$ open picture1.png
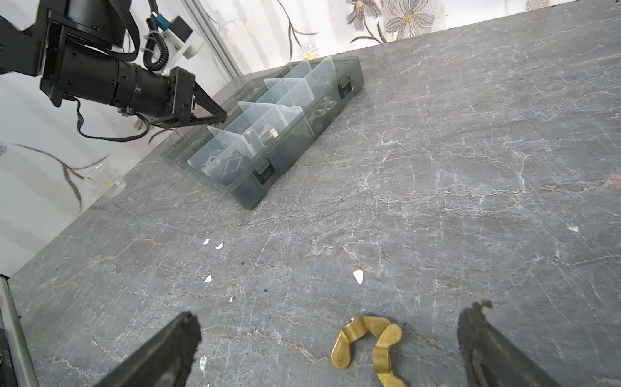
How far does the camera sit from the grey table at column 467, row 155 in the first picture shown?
10.5 inches.
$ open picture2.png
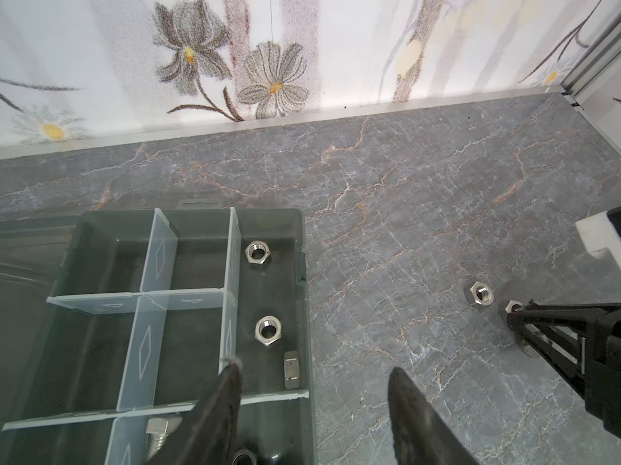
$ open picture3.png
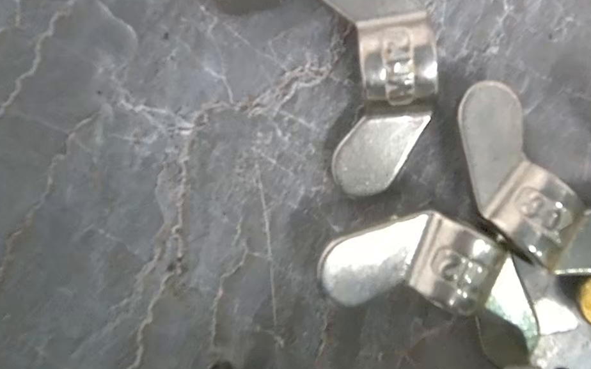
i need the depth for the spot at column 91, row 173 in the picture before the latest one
11.6 inches.
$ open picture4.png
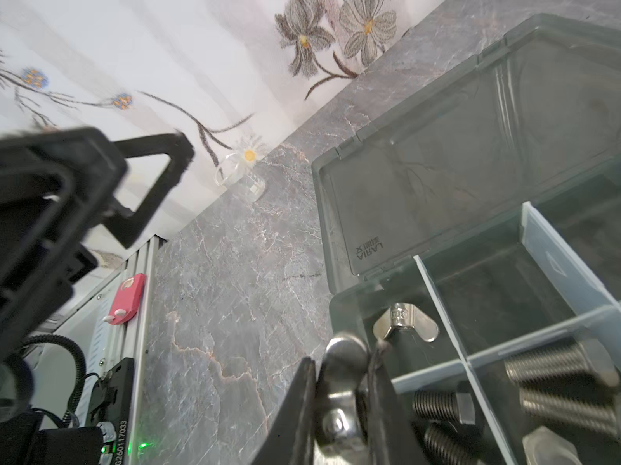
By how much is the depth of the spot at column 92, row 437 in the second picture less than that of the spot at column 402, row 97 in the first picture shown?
7.5 inches.
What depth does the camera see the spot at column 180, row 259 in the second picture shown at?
10.3 inches.
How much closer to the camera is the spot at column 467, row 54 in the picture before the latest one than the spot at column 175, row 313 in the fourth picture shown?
11.9 inches.
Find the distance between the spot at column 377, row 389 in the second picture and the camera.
9.2 inches.
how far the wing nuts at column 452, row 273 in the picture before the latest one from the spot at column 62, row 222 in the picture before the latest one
3.4 inches.
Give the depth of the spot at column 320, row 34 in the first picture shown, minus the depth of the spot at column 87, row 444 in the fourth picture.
12.9 inches.
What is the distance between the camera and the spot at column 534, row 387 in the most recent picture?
5.5 inches.
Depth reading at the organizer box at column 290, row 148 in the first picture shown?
15.0 inches.
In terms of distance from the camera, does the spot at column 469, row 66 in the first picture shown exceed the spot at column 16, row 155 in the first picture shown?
No.
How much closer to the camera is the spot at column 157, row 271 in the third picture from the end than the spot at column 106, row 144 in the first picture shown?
17.2 inches.
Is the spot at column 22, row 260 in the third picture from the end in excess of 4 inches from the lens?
Yes.
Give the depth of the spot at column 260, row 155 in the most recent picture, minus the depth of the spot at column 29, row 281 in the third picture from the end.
9.7 inches.
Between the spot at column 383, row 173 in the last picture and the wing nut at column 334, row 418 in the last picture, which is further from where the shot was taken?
The spot at column 383, row 173 in the last picture.
